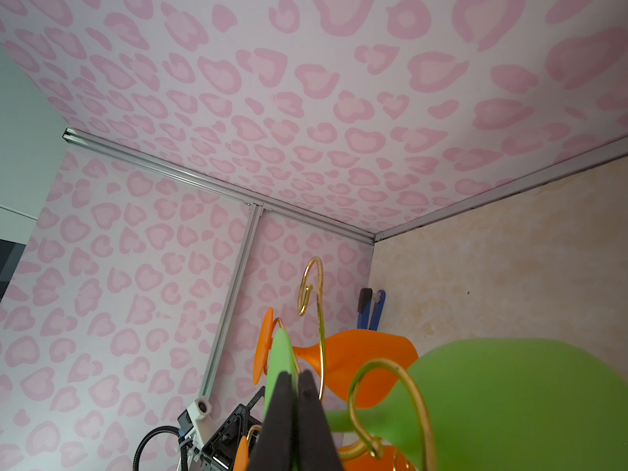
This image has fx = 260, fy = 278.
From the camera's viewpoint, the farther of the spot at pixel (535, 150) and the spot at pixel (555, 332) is the spot at pixel (535, 150).
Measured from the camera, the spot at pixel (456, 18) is 281 millimetres away.
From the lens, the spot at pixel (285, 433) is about 66 millimetres away.
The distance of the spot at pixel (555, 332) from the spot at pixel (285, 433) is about 426 millimetres.
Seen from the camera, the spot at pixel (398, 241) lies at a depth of 736 millimetres.
